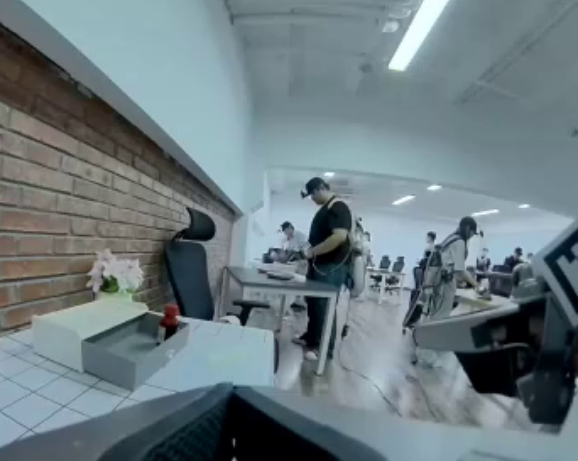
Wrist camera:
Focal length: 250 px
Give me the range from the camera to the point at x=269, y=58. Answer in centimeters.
266.1 centimeters

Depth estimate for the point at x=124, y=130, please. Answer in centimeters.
81.4 centimeters

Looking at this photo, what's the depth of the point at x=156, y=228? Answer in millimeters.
1135 millimeters

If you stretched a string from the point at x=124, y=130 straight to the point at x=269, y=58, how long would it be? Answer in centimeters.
245.0 centimeters

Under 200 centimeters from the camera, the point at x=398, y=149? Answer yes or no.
no

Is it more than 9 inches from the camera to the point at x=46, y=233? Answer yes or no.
yes

